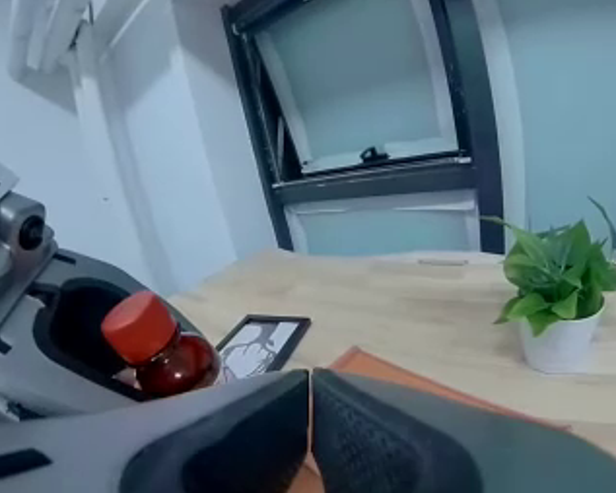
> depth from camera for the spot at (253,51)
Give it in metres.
1.145
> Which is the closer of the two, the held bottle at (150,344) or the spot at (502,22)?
held bottle at (150,344)
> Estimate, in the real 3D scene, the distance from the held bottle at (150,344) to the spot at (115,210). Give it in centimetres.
159.1
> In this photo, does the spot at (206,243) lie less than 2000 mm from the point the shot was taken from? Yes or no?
yes
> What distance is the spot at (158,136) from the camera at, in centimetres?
125.6
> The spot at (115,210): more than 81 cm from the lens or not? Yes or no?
yes
